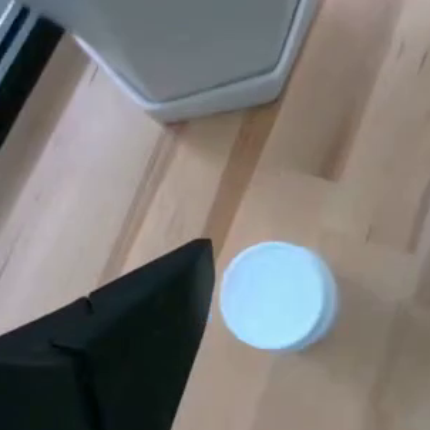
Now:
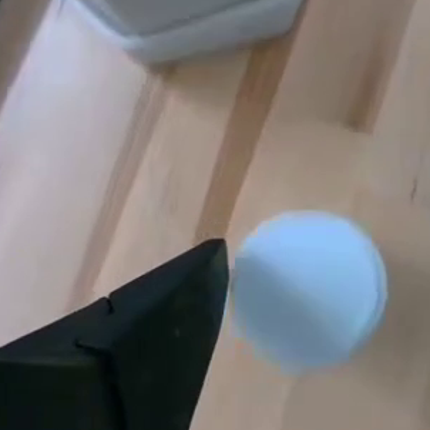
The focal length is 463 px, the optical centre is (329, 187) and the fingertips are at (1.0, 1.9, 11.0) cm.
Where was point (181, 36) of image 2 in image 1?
[190, 103]
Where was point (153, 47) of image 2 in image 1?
[167, 110]
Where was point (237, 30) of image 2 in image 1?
[234, 100]
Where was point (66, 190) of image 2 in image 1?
[92, 217]
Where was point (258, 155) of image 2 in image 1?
[248, 196]
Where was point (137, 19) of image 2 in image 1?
[157, 88]
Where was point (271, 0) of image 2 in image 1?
[262, 78]
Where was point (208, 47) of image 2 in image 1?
[212, 111]
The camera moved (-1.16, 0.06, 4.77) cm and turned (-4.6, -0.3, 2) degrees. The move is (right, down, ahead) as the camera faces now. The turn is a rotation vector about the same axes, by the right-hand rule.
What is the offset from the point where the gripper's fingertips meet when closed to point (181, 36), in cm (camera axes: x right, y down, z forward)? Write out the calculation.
Match in image 1: (190, 103)
Lens distortion: small
Corrected for the turn = (190, 103) rotated by (4.6, 0.3, -2) degrees = (187, 69)
Parallax in y = 69 - 36 = 33 px
Pixels from centre = 69 - 187 = -118 px
Depth = (focal length * move down - pixels from centre * move ahead) / parallax = (463 * 0.06 - (-118) * 4.77) / 33 = (27.78 - (-562.86)) / 33 = 590.64 / 33 = 17.9 cm
Right of the camera = (x - centre x) * depth / focal length = (181 - 329) * 17.9 / 463 = -5.7 cm
Down from the camera = (y - centre y) * depth / focal length = (36 - 187) * 17.9 / 463 = -5.8 cm
Offset = (right, down, depth) - fingertips = (-5.7, -5.8, 17.9) - (1.0, 1.9, 11.0) = (-6.7, -7.7, 6.9) cm
Is that point where the fingertips would close? no
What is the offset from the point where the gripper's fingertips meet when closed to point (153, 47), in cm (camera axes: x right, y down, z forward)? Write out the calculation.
Match in image 1: (167, 110)
Lens distortion: small
Corrected for the turn = (167, 110) rotated by (4.6, 0.3, -2) degrees = (164, 77)
Parallax in y = 77 - 47 = 30 px
Pixels from centre = 77 - 187 = -110 px
Depth = (focal length * move down - pixels from centre * move ahead) / parallax = (463 * 0.06 - (-110) * 4.77) / 30 = (27.78 - (-524.7)) / 30 = 552.48 / 30 = 18.4 cm
Right of the camera = (x - centre x) * depth / focal length = (153 - 329) * 18.4 / 463 = -7.0 cm
Down from the camera = (y - centre y) * depth / focal length = (47 - 187) * 18.4 / 463 = -5.6 cm
Offset = (right, down, depth) - fingertips = (-7.0, -5.6, 18.4) - (1.0, 1.9, 11.0) = (-8.0, -7.5, 7.4) cm
Is that point where the fingertips would close? no
